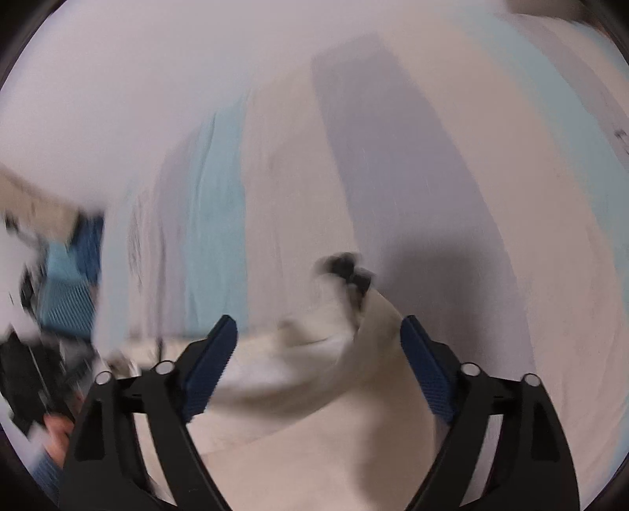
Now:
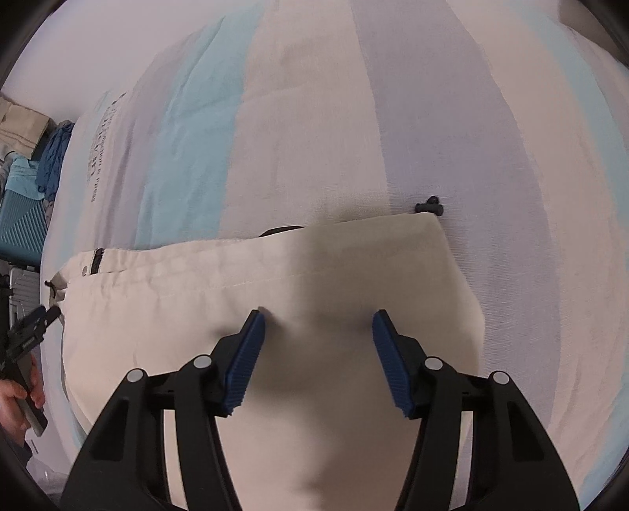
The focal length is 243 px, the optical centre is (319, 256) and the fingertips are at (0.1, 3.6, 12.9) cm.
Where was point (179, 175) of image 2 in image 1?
[211, 275]
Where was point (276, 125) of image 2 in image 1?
[274, 231]
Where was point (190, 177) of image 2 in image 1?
[219, 276]
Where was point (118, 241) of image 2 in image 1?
[169, 327]
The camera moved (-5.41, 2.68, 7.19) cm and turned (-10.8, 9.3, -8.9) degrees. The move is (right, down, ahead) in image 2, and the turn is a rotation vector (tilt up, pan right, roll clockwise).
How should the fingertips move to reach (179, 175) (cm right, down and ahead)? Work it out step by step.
Same point in image 1: (211, 275)
Lens distortion: too large to triangulate
Depth ≈ 21.1 cm
Right of the camera ≈ -14.5 cm
Down from the camera ≈ -8.3 cm
From the fingertips = (right, down, depth) − fingertips = (-14.5, -8.3, 21.1) − (0.1, 3.6, 12.9) = (-14.6, -11.9, 8.2) cm
Would the fingertips close on that exact spot? no
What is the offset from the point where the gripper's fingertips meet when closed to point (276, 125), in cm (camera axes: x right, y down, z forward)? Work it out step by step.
Same point in image 1: (274, 231)
Lens distortion: too large to triangulate
Depth ≈ 20.9 cm
Right of the camera ≈ -4.3 cm
Down from the camera ≈ -12.8 cm
From the fingertips = (right, down, depth) − fingertips = (-4.3, -12.8, 20.9) − (0.1, 3.6, 12.9) = (-4.4, -16.4, 8.0) cm
Would the fingertips close on that exact spot? no
